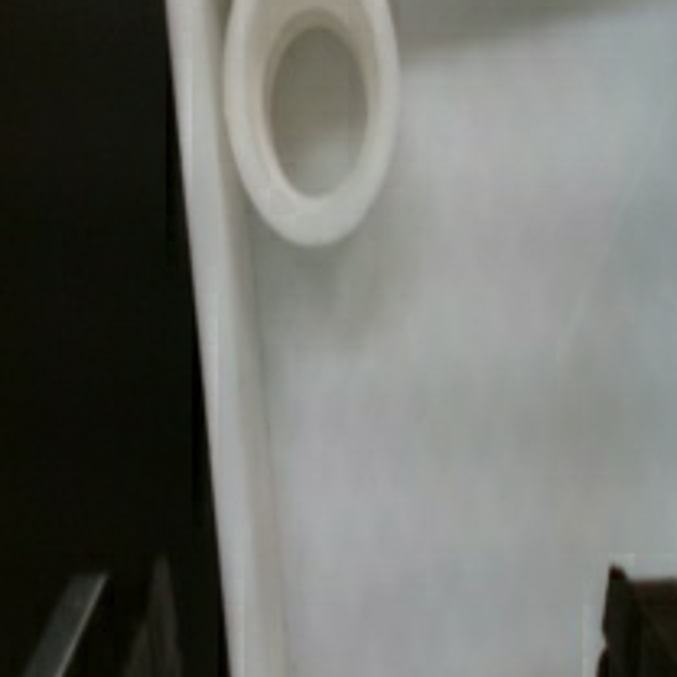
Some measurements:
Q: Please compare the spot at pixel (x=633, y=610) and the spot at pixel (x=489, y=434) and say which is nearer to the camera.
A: spot at pixel (x=633, y=610)
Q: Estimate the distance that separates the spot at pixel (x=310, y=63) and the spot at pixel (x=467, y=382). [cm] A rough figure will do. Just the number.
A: 6
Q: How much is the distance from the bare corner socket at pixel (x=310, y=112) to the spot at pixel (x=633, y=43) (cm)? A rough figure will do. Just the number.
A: 8
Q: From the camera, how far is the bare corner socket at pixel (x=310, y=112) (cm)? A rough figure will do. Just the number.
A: 12
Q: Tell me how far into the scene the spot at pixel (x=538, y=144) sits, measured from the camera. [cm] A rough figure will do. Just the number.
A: 12
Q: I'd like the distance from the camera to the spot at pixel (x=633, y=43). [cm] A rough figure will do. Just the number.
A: 12
